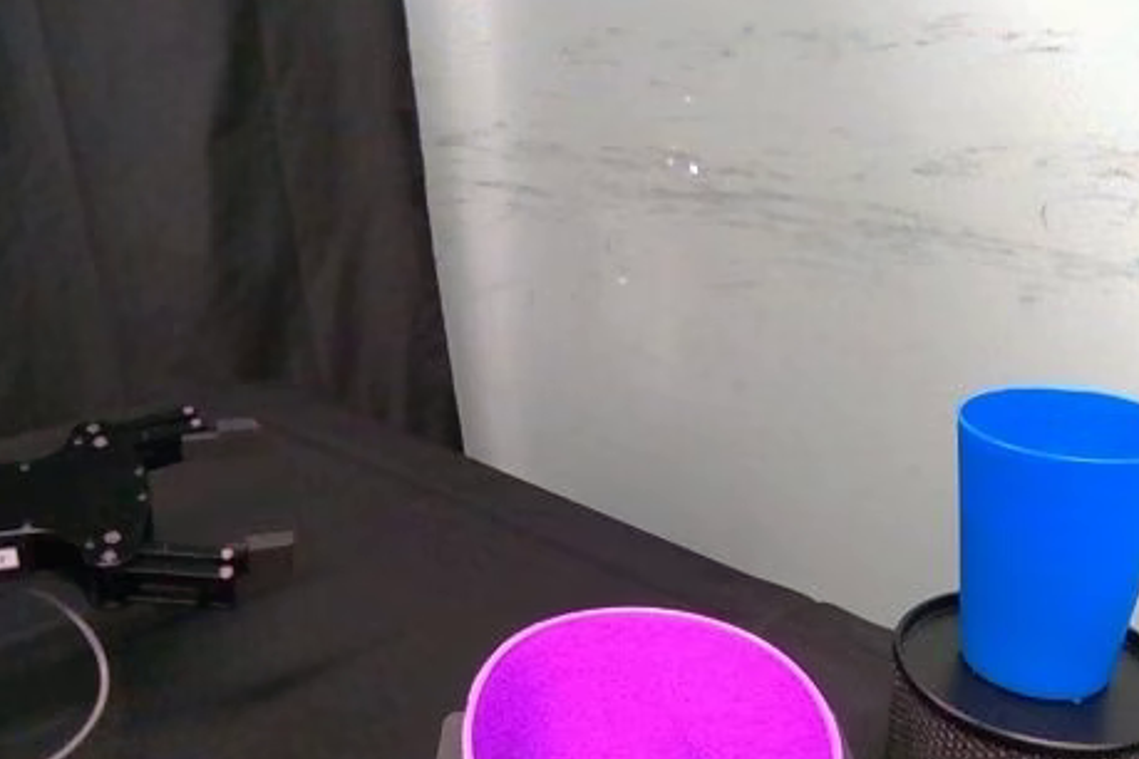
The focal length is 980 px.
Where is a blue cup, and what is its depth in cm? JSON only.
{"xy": [1070, 474], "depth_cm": 25.7}
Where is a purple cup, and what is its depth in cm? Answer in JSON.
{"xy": [651, 752], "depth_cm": 16.7}
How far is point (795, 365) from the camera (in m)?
0.84
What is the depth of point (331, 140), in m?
0.93
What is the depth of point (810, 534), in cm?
87.5
